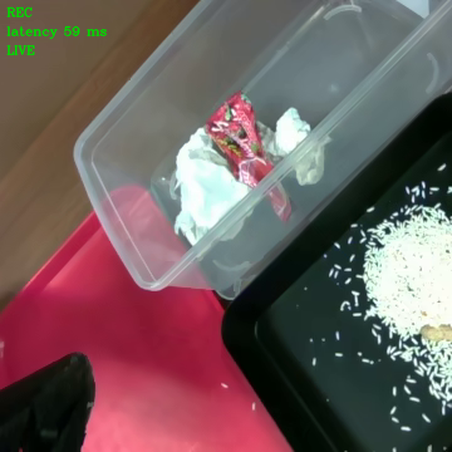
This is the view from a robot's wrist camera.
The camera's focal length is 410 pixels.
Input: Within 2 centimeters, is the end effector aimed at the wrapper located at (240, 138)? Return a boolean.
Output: False
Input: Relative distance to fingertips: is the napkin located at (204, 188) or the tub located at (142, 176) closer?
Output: The napkin.
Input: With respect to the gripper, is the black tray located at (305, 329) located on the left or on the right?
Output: Right.
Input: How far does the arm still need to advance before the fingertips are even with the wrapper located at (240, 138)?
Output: 30.3 centimeters.
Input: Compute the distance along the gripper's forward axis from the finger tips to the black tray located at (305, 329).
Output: 19.8 centimeters.
